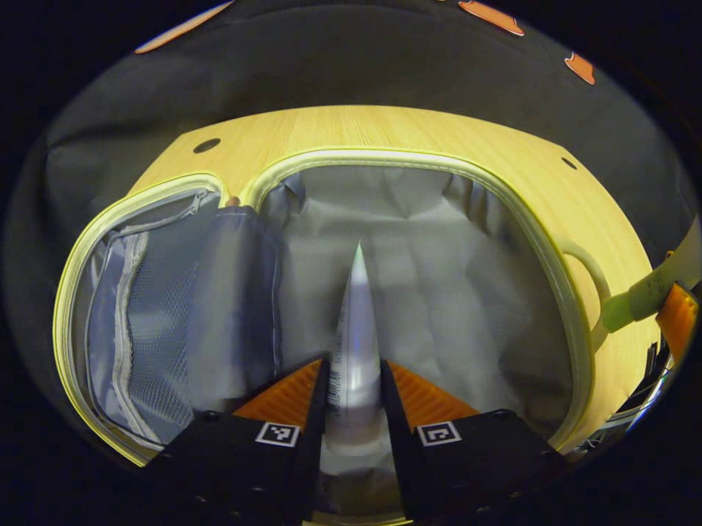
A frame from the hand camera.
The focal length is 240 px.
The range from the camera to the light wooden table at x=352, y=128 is 0.348 metres.
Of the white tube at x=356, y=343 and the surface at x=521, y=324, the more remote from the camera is the surface at x=521, y=324.
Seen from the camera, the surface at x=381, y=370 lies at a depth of 0.130 metres.
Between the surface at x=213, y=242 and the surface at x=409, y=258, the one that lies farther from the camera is the surface at x=409, y=258.
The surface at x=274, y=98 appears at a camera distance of 0.349 metres.
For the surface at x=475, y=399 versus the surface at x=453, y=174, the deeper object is the surface at x=453, y=174.
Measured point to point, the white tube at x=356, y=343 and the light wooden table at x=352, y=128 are 0.391 metres apart.
